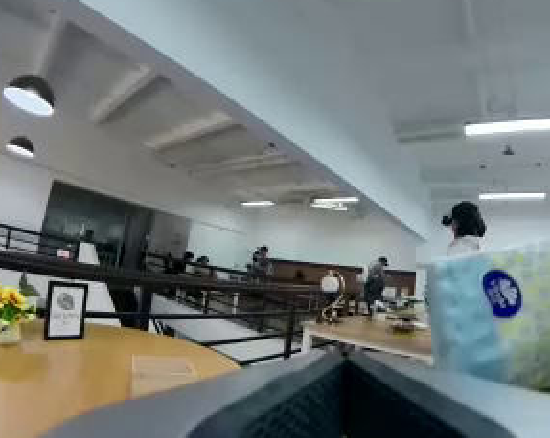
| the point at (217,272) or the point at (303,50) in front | The point at (303,50) |
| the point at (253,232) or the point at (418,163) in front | The point at (418,163) |
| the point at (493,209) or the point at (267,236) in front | The point at (493,209) |
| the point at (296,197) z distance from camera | 6.22 m |
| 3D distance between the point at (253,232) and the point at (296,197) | 1.30 m |
